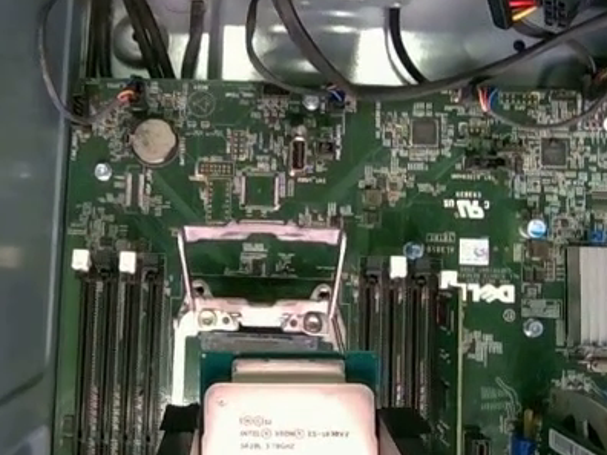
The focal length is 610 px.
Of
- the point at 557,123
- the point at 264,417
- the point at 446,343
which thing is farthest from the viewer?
the point at 557,123

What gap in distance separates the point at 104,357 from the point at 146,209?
0.069 metres

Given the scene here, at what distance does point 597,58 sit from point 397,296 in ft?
0.474

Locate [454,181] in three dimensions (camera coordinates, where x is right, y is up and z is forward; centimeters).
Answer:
(6.7, 2.1, 28.1)

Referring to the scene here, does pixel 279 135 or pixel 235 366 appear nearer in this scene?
pixel 235 366

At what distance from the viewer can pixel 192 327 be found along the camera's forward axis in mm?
269

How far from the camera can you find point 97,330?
0.879ft

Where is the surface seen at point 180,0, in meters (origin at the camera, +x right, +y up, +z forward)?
(-0.062, 0.113, 0.291)

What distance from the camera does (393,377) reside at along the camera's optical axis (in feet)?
0.901

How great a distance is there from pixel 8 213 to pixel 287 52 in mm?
150

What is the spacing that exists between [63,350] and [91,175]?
80 mm

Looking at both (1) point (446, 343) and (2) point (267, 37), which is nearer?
(1) point (446, 343)

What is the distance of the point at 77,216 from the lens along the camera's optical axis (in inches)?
10.59

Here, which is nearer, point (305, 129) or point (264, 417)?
point (264, 417)

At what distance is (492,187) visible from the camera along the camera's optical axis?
28.2 centimetres

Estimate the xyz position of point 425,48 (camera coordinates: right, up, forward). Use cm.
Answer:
(5.8, 8.7, 29.4)

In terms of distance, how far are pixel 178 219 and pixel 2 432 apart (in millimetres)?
111

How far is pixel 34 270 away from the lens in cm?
24.1

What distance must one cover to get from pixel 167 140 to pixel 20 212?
0.073 meters

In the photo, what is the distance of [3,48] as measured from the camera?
0.196 m

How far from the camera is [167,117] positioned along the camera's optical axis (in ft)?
0.894

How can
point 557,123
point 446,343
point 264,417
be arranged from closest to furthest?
point 264,417 < point 446,343 < point 557,123

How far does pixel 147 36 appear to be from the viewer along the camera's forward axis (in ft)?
0.927
